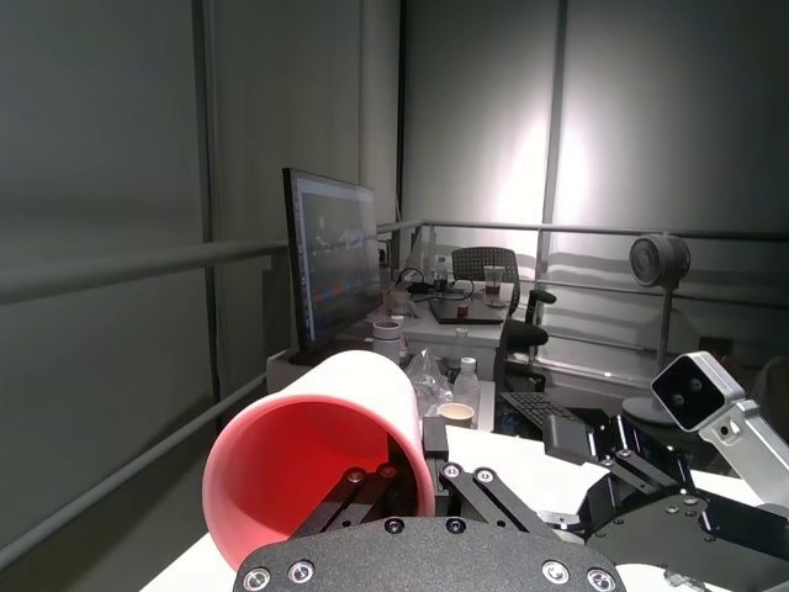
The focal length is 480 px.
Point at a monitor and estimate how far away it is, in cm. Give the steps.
Position in the image: (333, 233)
Opposite edges: (328, 179), (340, 331)
Apparent span = sqrt((340 - 328)^2 + (331 - 179)^2) = 152 px
Actual span ≈ 35.5 cm
Distance = focal length * actual span / apparent span = 480 * 35.5 / 152 = 112.1 cm
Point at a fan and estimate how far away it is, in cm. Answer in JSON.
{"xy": [658, 255], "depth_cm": 225.4}
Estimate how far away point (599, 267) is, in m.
2.794
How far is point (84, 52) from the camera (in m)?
0.855
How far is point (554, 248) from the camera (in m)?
2.879
